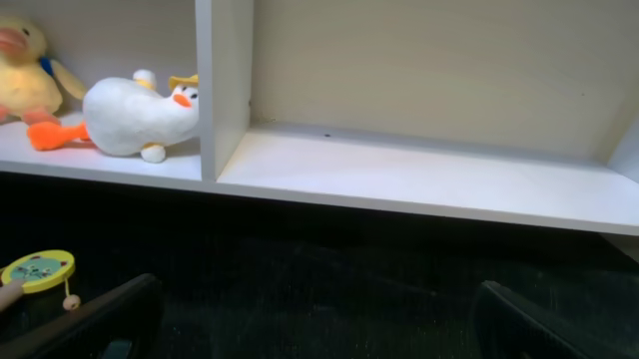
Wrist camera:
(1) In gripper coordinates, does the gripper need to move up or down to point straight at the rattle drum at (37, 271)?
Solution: down
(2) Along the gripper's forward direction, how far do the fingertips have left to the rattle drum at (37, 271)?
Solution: 13.3 cm
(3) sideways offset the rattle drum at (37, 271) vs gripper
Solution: 24.6 cm to the left
